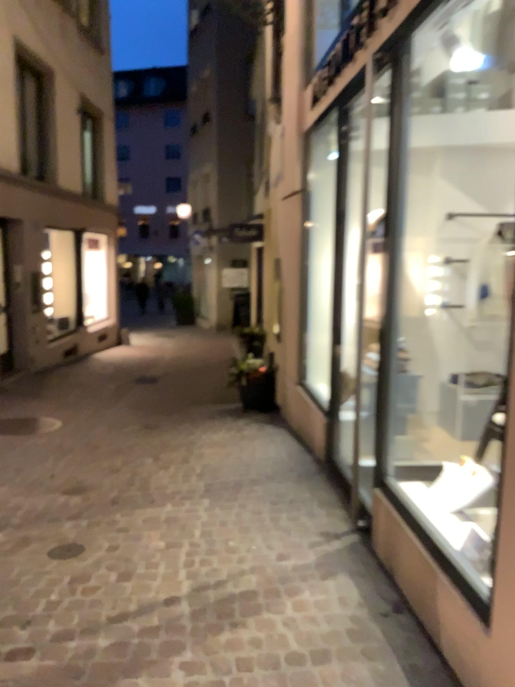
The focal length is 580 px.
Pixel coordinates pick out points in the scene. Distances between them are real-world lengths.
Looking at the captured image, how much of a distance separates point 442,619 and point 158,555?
1.39 m

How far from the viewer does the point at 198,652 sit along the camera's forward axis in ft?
6.95

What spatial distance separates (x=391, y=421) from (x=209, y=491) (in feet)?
4.39

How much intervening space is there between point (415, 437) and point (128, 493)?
2441 millimetres

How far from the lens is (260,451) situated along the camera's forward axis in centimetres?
455

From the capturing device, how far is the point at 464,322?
4.82 m

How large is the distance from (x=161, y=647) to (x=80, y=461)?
2472mm

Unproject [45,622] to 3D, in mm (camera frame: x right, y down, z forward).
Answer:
(-845, 1148, 2305)

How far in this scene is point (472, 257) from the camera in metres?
4.73

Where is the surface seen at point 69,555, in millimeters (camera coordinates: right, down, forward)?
(-930, 1094, 2867)

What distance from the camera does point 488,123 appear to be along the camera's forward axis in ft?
14.4

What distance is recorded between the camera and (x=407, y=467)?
413cm

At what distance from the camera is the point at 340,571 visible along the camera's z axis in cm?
269

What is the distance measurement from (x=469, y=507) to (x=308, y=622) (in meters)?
1.00

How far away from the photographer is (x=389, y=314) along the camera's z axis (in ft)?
9.22

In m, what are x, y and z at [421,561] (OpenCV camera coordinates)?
(0.66, 0.90, 2.31)

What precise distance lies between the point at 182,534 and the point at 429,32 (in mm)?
2708

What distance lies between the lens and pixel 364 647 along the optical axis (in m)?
2.13
